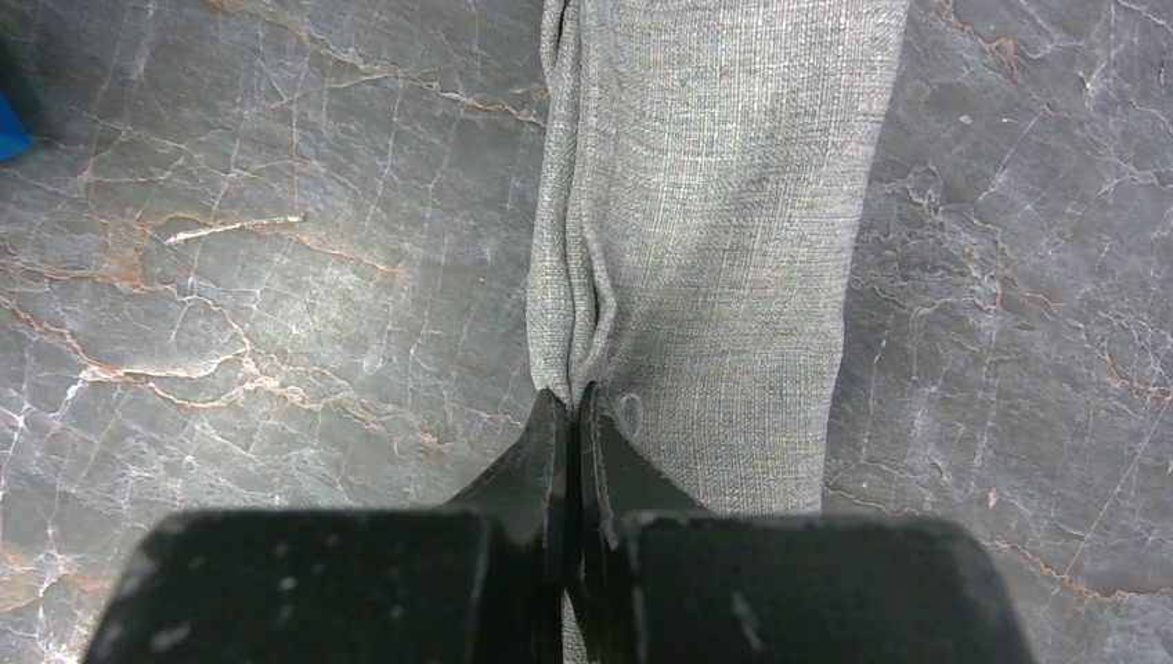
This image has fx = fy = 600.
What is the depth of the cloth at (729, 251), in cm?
15.0
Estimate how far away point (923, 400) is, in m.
0.170
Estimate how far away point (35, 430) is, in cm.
14.9
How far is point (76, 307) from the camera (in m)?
0.149
